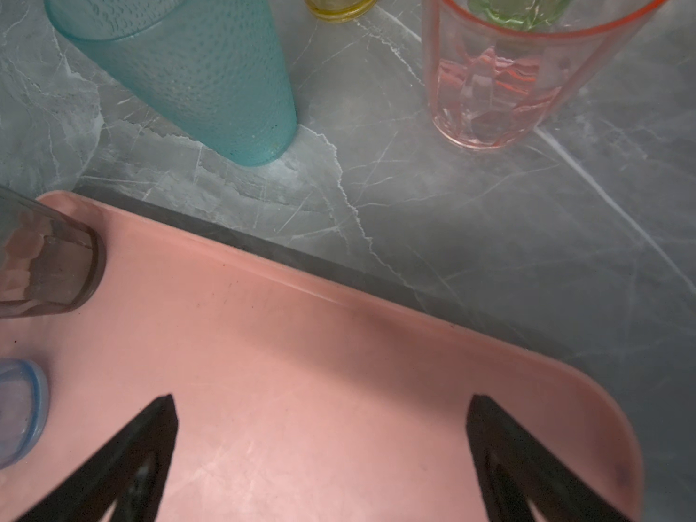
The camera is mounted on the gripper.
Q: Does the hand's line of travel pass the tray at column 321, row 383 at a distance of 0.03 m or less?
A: nope
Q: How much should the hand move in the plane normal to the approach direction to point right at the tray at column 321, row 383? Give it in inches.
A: right by 0.1 in, down by 2.3 in
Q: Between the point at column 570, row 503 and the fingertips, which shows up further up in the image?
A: the fingertips
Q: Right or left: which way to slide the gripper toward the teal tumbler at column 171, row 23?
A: left
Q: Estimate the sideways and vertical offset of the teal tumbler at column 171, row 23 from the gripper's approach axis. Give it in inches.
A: left by 1.8 in, up by 3.9 in
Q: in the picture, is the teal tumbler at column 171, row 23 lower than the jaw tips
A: nope
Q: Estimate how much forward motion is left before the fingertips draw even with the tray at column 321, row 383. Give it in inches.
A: 2.3 in
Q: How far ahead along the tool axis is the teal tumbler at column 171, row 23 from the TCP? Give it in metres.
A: 0.060 m
